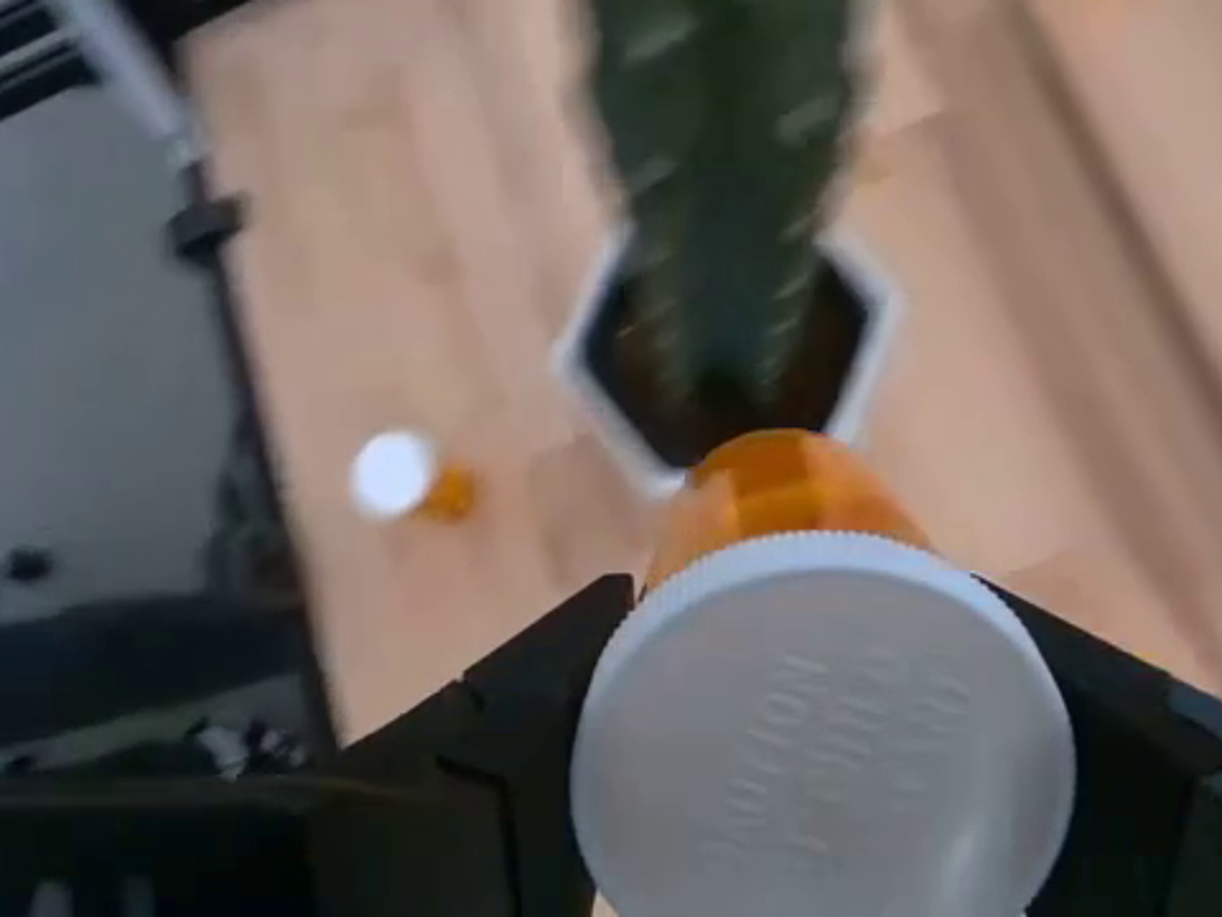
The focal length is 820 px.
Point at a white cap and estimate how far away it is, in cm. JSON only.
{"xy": [823, 755], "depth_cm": 6.9}
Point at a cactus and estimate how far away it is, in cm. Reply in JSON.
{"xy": [721, 80], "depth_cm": 15.0}
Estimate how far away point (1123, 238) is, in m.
0.46
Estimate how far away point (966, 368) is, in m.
0.46
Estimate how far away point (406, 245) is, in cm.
54.0
